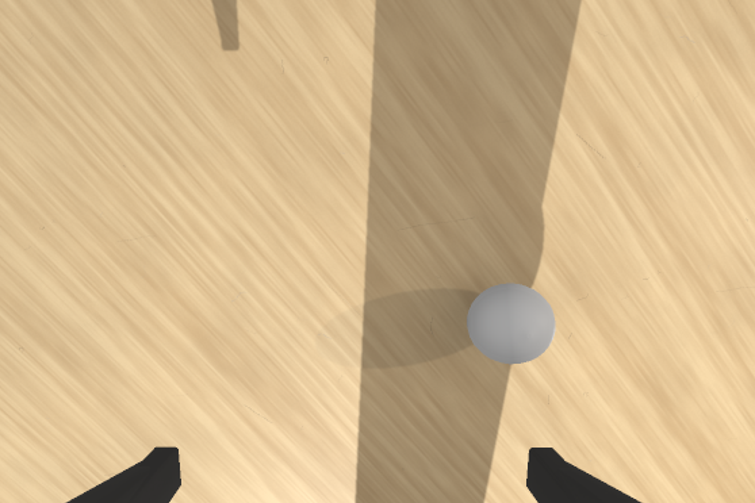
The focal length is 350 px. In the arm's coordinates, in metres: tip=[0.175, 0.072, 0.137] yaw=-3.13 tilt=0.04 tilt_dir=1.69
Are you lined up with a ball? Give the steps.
Ball: pixel (510, 323)
Going straight down, the gripper lands at: (351, 355)
Gap right in the image ≈ 0.070 m
Gap up in the image ≈ 0.030 m
Image right, in the arm's axes = (cos(yaw), sin(yaw)) = (cos(-3.13), sin(-3.13)) = (-1.000, -0.012)
Image up, in the arm's axes = (-sin(yaw), cos(yaw)) = (0.012, -1.000)
Move = gap right * image right + gap up * image up = 0.070 * (-1.000, -0.012) + 0.030 * (0.012, -1.000) = (-0.070, -0.031) m
Target = tip + move = (0.175, 0.072) + (-0.070, -0.031) = (0.105, 0.041) m
Distance to move = sqrt((-0.070)^2 + (-0.031)^2) = 0.077 m
Lined up (within 0.02 m)? 0.077 >= 0.02, so no
